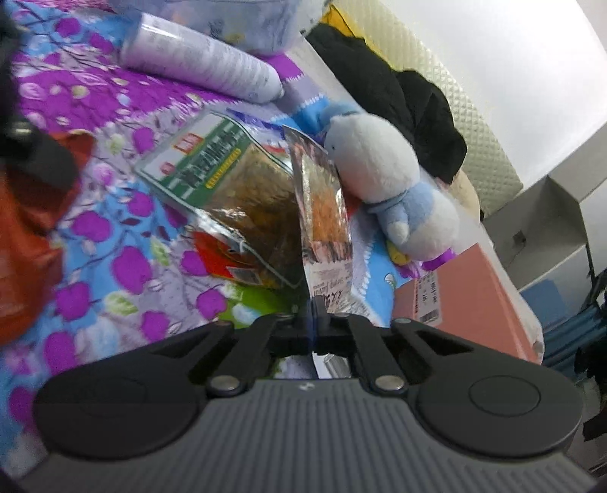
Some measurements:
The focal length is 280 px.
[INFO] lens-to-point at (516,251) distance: 1728 mm
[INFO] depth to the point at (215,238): 174 mm
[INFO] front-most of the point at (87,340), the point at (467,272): the point at (87,340)
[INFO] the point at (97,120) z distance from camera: 137 mm
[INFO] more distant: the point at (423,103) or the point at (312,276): the point at (423,103)
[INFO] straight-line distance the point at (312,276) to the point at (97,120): 171 mm
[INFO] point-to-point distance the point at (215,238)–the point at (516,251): 2281 mm
